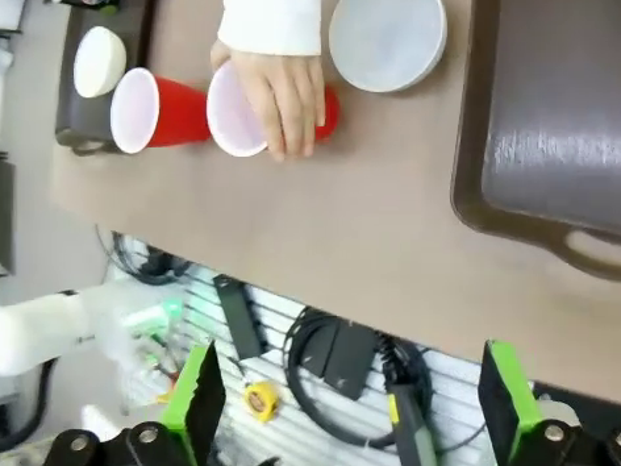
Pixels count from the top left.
how far away is the worktop at <375, 249> from the camera in this shot
=> 18.5 inches
how far away is the spot at <40, 335> from the camera in this shot
=> 27.5 inches
how far away is the spot at <359, 163> from the camera in this shot
=> 18.5 inches
how far away is the spot at <546, 331> from the camera in this shot
=> 14.7 inches
how far away is the spot at <75, 379> from the camera in this shot
=> 117.7 inches
how far away is the spot at <129, 363> from the camera in this shot
=> 34.8 inches
